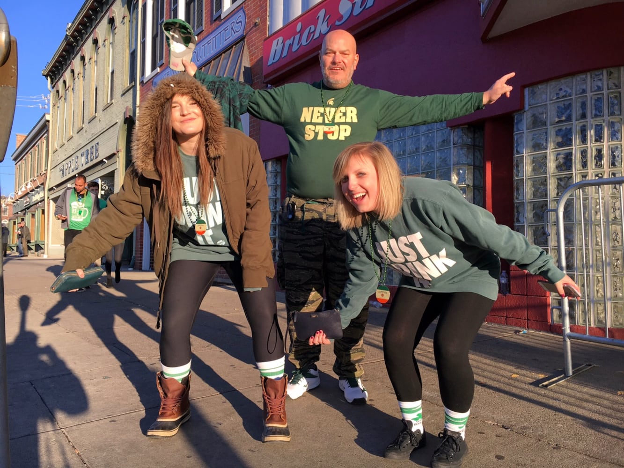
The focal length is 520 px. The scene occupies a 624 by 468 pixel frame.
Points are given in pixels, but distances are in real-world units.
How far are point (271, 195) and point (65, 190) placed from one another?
3.60m

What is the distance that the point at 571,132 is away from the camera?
17.2 feet

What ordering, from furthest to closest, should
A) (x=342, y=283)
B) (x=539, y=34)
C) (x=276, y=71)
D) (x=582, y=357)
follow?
(x=276, y=71) > (x=539, y=34) > (x=582, y=357) > (x=342, y=283)

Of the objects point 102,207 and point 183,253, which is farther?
point 102,207

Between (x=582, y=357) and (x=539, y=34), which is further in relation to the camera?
(x=539, y=34)

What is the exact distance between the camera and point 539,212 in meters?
5.51

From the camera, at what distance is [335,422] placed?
292cm

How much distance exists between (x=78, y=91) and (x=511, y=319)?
2394 cm

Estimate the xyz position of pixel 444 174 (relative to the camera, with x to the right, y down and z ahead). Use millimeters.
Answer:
(1641, -739, 6426)

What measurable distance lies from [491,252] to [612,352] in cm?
251

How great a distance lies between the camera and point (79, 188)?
8.98m

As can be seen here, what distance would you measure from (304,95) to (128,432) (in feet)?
7.46

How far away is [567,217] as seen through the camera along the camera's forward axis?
207 inches

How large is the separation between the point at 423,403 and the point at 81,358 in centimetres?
297

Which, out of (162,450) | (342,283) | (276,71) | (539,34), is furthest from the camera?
(276,71)

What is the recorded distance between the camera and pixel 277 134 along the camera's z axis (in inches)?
370

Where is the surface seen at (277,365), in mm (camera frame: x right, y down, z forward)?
(-188, 716, 2816)

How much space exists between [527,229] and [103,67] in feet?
62.6

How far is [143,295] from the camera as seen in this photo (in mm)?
8562

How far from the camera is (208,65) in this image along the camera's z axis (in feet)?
39.2

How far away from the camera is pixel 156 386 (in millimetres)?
3582

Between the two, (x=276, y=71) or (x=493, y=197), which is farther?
(x=276, y=71)

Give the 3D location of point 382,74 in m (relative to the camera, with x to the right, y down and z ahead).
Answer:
(0.98, -2.23, 7.24)
